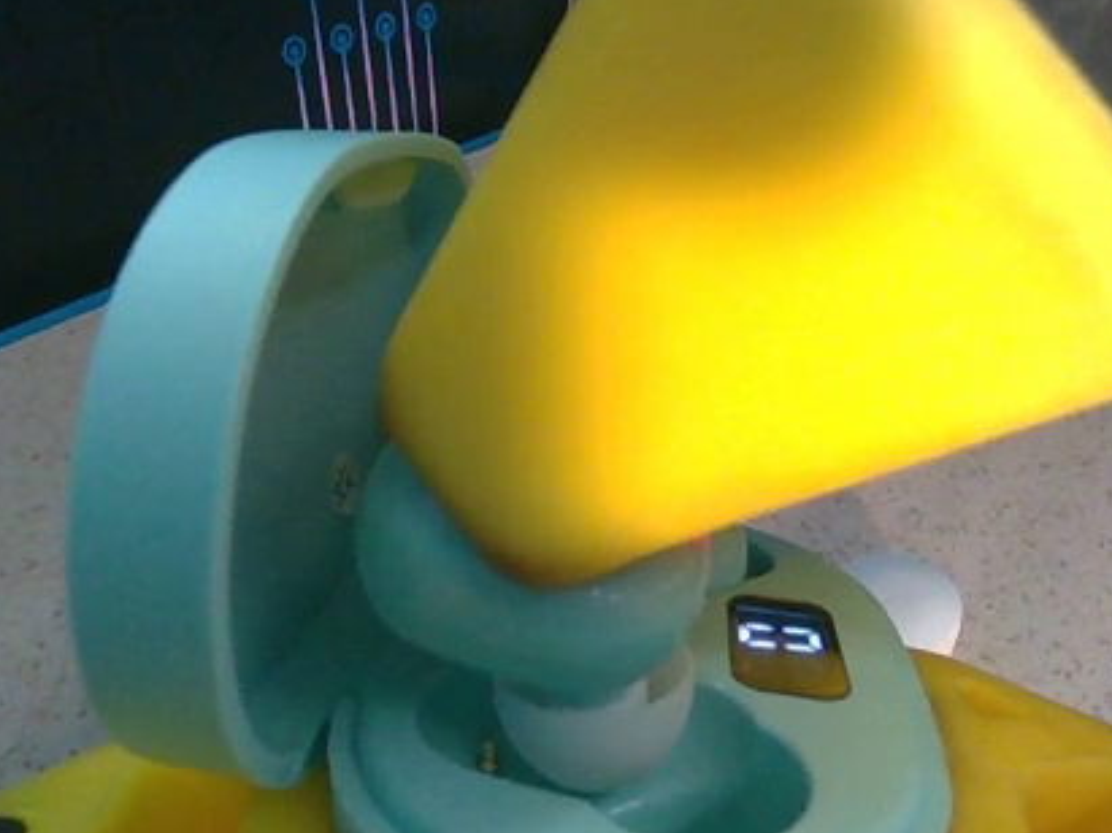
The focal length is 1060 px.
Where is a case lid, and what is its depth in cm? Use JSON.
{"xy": [228, 442], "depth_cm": 4.7}
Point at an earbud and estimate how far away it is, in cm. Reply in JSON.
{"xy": [588, 661], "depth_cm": 5.3}
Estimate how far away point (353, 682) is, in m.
0.07
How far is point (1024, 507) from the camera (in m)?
0.41
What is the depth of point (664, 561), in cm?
5.4
